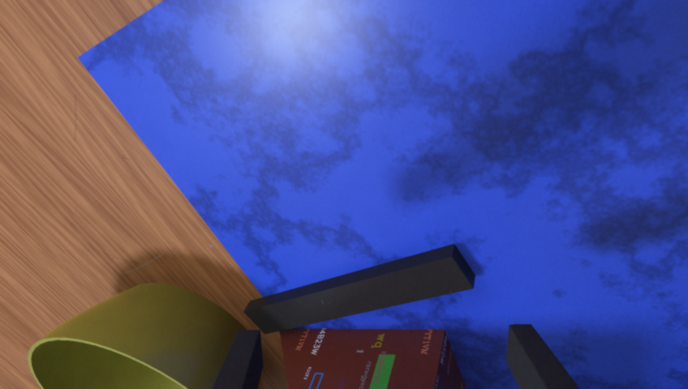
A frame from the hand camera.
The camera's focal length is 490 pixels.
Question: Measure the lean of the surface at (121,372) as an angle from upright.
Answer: about 22°

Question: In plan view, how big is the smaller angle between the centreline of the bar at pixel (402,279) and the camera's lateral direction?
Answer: about 35°

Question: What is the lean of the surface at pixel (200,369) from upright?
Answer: about 14°

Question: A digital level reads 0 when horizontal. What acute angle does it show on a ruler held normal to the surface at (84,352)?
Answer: about 20°

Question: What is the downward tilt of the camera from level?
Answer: about 49°

